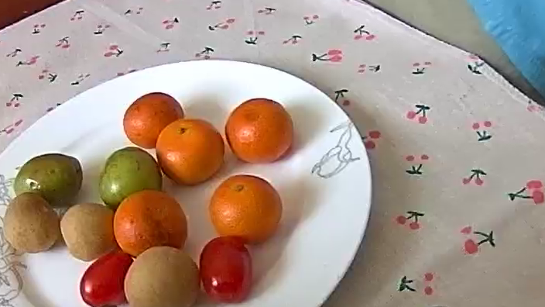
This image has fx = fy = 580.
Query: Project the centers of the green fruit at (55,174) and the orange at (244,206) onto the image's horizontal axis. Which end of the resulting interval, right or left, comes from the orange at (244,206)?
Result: right
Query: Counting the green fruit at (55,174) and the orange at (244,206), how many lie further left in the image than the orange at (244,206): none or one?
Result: one
